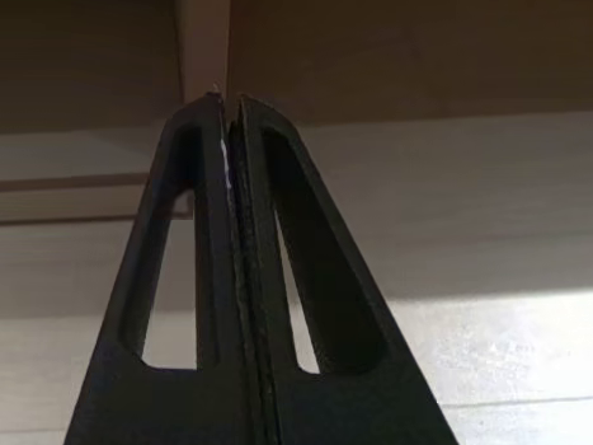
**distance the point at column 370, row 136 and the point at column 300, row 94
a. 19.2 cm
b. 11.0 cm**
b

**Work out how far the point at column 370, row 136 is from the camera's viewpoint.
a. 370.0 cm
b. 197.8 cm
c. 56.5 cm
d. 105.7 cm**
d

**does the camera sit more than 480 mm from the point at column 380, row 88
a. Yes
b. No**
a

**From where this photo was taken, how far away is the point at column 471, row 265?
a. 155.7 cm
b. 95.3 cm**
b

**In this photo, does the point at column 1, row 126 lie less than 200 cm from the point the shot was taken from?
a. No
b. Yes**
b

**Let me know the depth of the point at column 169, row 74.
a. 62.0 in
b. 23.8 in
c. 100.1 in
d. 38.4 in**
d

